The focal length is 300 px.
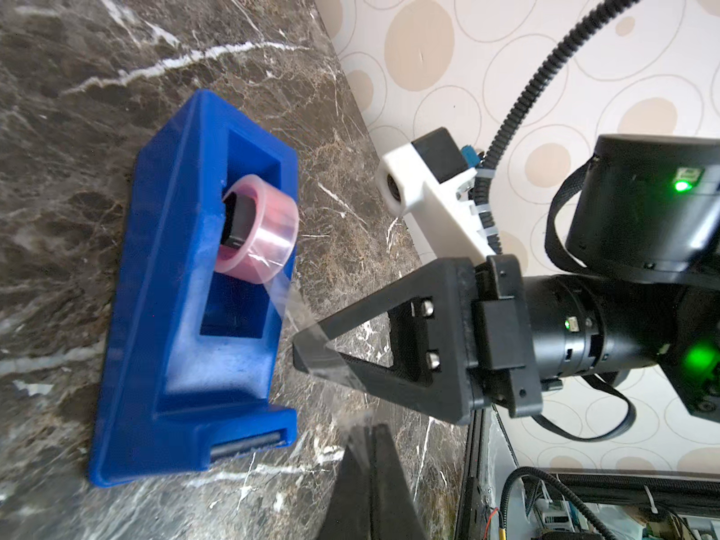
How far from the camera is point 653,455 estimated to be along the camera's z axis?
0.532 metres

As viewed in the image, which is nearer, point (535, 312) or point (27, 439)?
point (27, 439)

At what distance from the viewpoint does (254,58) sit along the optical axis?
274 mm

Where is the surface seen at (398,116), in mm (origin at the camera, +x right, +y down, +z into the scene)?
(64, -236, 494)

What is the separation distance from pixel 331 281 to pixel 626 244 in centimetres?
21.0

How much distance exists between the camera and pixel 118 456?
0.114 m

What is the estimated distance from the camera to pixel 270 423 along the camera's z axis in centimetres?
11.9

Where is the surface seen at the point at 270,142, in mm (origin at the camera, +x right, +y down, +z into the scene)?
(-47, -64, 162)

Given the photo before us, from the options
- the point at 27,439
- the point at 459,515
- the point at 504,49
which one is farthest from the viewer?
the point at 504,49

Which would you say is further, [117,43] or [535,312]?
[117,43]

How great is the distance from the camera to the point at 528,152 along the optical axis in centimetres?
43.9

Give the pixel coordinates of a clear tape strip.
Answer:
(285, 299)

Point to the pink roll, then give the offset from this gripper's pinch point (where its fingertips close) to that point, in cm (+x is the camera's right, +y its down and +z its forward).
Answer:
(266, 234), offset (-4.1, -6.4, 3.2)

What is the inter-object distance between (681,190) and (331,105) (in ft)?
1.110

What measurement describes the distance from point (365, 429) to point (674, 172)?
160mm

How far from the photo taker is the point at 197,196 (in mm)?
120

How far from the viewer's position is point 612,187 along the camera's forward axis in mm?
142

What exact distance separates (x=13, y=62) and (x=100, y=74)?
0.033 m

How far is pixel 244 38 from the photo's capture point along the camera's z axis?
27.0cm
